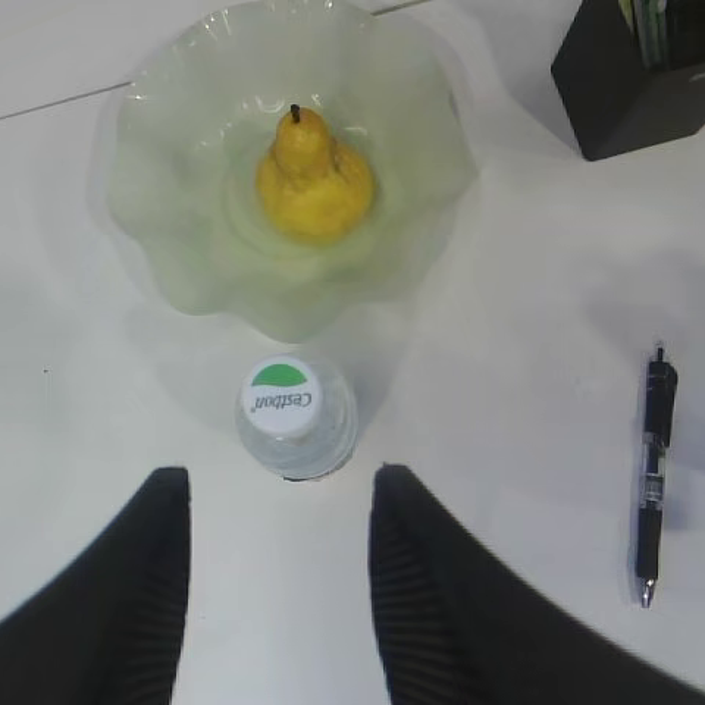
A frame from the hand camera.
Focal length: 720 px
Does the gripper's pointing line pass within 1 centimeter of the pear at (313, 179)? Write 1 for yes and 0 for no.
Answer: 0
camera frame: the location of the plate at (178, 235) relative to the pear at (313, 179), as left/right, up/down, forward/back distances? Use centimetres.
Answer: 8.3 centimeters to the left / 2.6 centimeters down / 4.3 centimeters forward.
